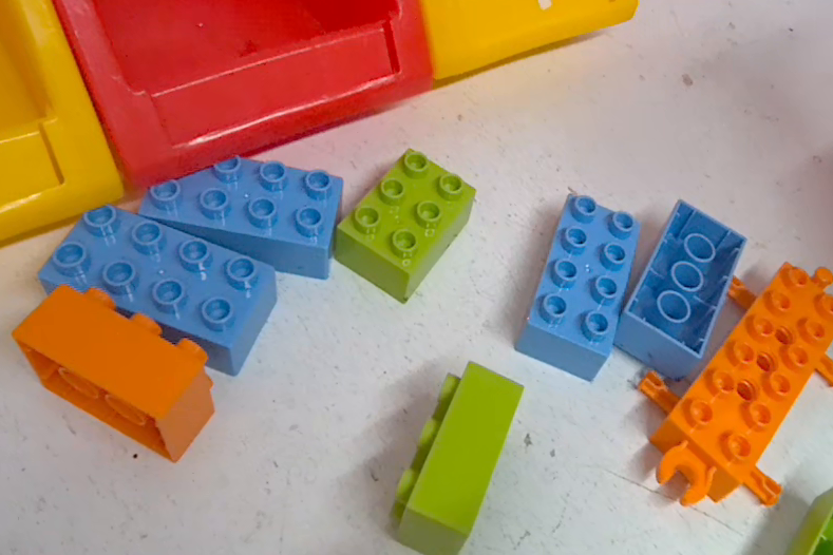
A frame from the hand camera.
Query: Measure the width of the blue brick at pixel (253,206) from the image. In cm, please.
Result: Somewhere near 3.3 cm.
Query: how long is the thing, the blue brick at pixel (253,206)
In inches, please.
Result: Looks like 2.5 in.
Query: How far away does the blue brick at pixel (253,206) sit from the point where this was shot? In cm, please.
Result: Depth: 24.6 cm.
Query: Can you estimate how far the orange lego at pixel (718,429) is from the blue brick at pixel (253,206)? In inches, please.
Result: About 6.9 in.
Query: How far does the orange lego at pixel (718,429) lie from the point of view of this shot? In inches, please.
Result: Close to 9.6 in.
